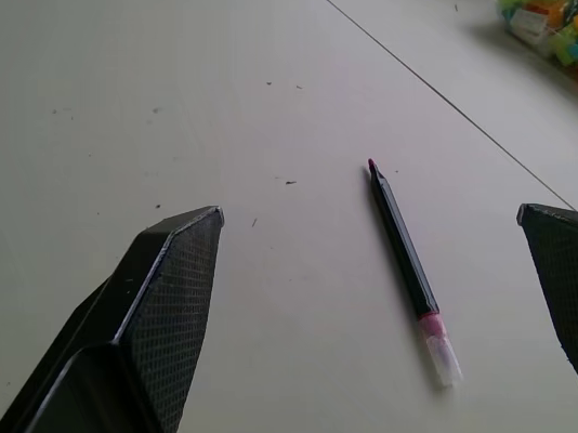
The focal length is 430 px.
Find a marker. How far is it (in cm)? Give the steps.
Position in the image: (404, 256)
Edges: (372, 159), (451, 384)
Apparent span = √((451 − 372)² + (384 − 159)²) = 238 px
True span ≈ 13.9 cm
Distance = focal length × true span / apparent span = 430 × 13.9 / 238 = 25.1 cm
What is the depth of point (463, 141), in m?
0.327
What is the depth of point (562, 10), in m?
0.373
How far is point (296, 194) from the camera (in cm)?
25.2
